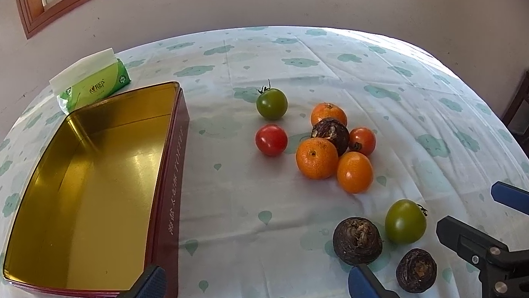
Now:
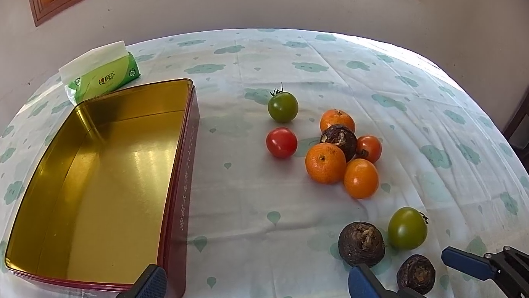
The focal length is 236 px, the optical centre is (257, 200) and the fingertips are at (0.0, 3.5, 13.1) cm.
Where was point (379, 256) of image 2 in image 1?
[376, 252]
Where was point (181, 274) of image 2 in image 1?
[172, 279]
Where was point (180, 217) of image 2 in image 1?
[169, 221]
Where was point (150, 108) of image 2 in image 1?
[140, 114]
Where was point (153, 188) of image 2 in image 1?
[143, 194]
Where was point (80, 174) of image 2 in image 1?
[74, 184]
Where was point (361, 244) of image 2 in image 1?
[355, 241]
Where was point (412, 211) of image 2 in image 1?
[410, 203]
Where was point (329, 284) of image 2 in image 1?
[324, 283]
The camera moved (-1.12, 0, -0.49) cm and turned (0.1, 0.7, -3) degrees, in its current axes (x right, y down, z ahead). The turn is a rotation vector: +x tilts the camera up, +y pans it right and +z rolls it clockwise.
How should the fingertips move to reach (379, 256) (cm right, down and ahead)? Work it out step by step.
Match in image 1: (376, 252)
Lens distortion: too large to triangulate
Depth by eye ≈ 16.1 cm
Right of the camera ≈ 9.4 cm
Down from the camera ≈ 4.3 cm
From the fingertips = (right, down, depth) - fingertips = (9.4, 4.3, 16.1) - (0.0, 3.5, 13.1) = (9.4, 0.8, 3.0) cm
Between the fingers? no
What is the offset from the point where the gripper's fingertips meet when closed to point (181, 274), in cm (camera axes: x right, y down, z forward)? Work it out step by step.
Match in image 1: (172, 279)
Lens distortion: too large to triangulate
Depth by eye ≈ 15.6 cm
Right of the camera ≈ -5.5 cm
Down from the camera ≈ 5.3 cm
From the fingertips = (right, down, depth) - fingertips = (-5.5, 5.3, 15.6) - (0.0, 3.5, 13.1) = (-5.5, 1.8, 2.5) cm
Between the fingers? no
